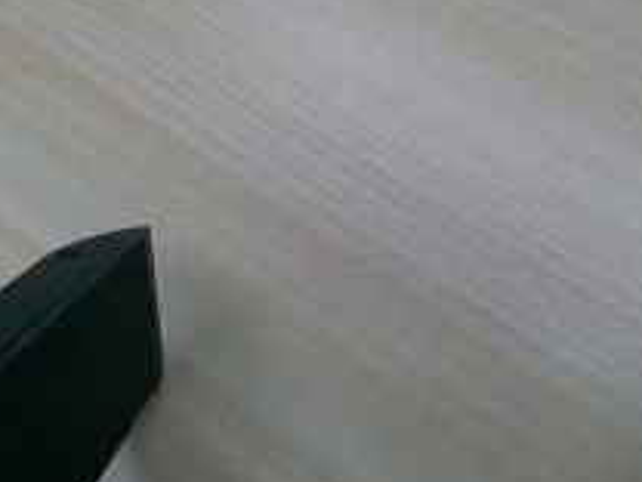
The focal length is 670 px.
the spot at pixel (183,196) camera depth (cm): 11.6
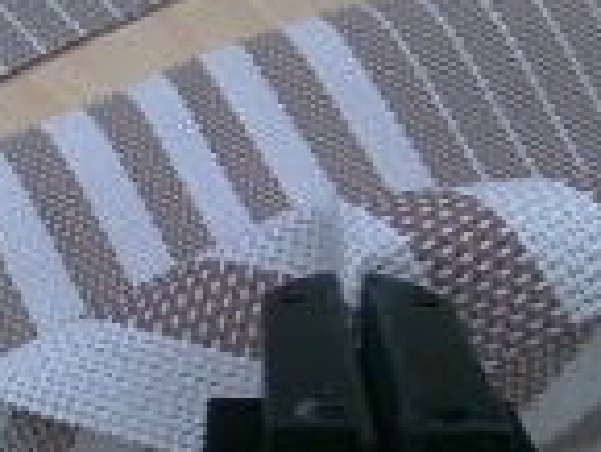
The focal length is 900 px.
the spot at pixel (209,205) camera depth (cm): 22.5
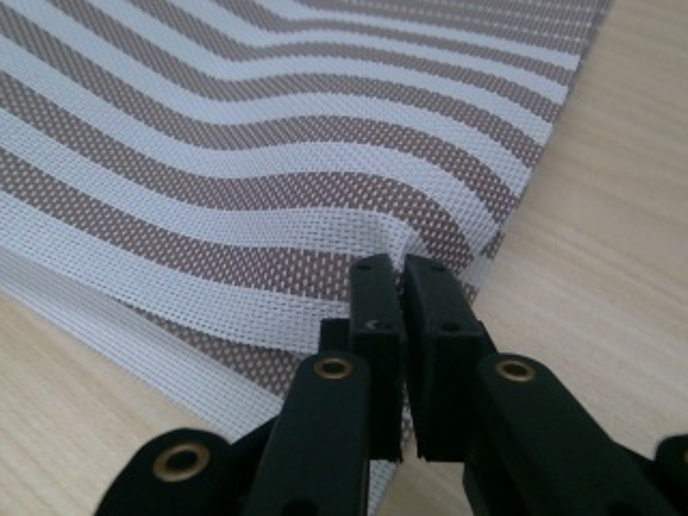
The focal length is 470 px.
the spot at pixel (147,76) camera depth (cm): 17.5
